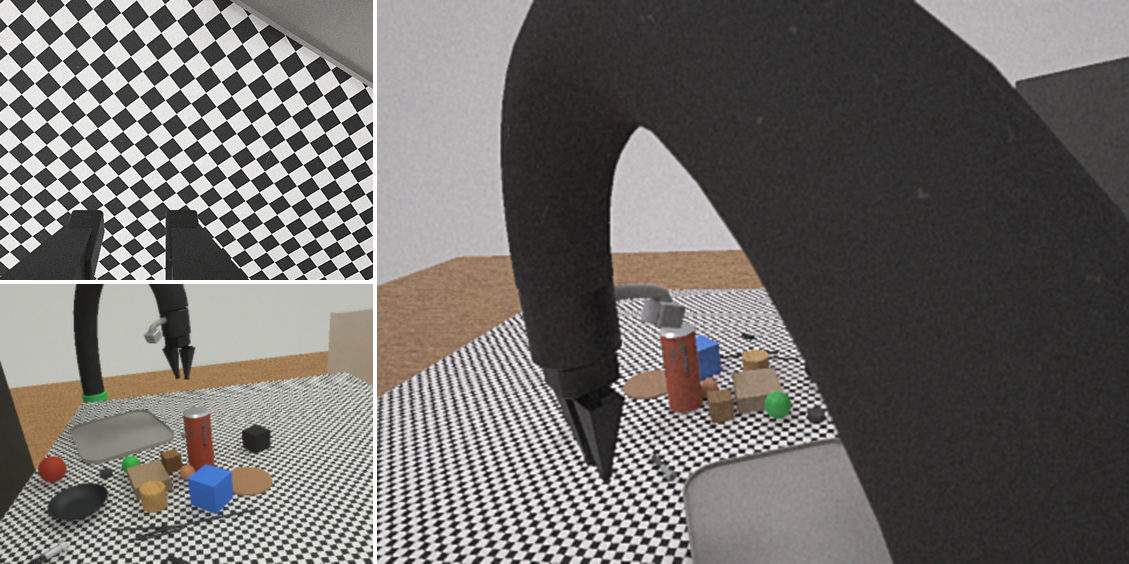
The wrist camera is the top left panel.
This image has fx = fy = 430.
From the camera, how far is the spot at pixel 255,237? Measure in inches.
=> 11.3 inches
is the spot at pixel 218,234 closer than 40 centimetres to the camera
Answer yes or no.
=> yes
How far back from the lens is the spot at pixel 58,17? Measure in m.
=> 0.225 metres
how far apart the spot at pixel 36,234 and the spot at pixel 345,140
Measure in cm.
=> 20.5 centimetres
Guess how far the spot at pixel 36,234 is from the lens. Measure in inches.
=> 10.9 inches
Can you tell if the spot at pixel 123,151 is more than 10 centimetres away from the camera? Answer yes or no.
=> yes
